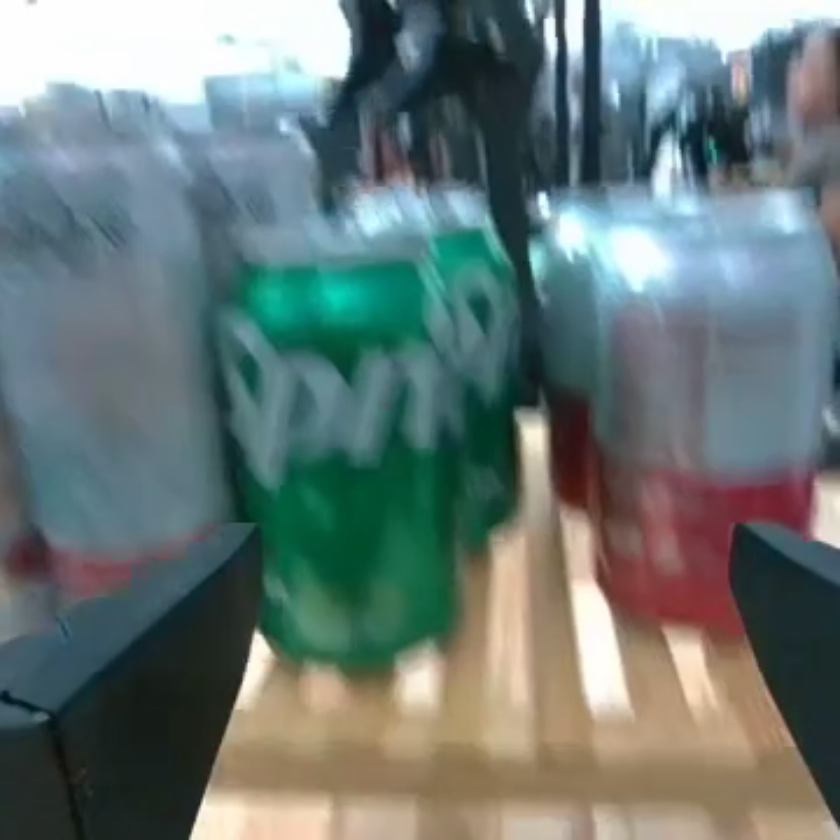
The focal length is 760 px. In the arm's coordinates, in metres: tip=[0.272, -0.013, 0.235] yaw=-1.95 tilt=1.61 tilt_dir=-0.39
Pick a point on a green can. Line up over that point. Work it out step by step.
Green can: at (344, 444)
Going straight down, the gripper lands: below the picture
Offset right in the picture ≈ -0.033 m
Offset up in the picture ≈ 0.083 m
Picture right, in the arm's axes = (cos(yaw), sin(yaw)) = (cos(-1.95), sin(-1.95)) = (-0.370, -0.929)
Picture up, in the arm's axes = (-sin(yaw), cos(yaw)) = (0.929, -0.370)
Move = offset right · picture right + offset up · picture up = -0.033 · (-0.370, -0.929) + 0.083 · (0.929, -0.370) = (0.089, 0.000) m
Goal = tip + move = (0.272, -0.013) + (0.089, 0.000) = (0.361, -0.013) m
Length of the move = √(0.089² + 0.000²) = 0.089 m
Lined up to begin with (within 0.02 m)? 0.089 ≥ 0.02, so no
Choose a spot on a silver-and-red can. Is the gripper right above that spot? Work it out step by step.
Silver-and-red can: at (698, 400)
Going straight down, the gripper lands: below the picture
Offset right in the picture ≈ 0.060 m
Offset up in the picture ≈ 0.094 m
Picture right, in the arm's axes = (cos(yaw), sin(yaw)) = (cos(-1.95), sin(-1.95)) = (-0.370, -0.929)
Picture up, in the arm's axes = (-sin(yaw), cos(yaw)) = (0.929, -0.370)
Move = offset right · picture right + offset up · picture up = 0.060 · (-0.370, -0.929) + 0.094 · (0.929, -0.370) = (0.065, -0.091) m
Goal = tip + move = (0.272, -0.013) + (0.065, -0.091) = (0.337, -0.104) m
Length of the move = √(0.065² + (-0.091)²) = 0.112 m
Lined up (within 0.02 m)? 0.112 ≥ 0.02, so no
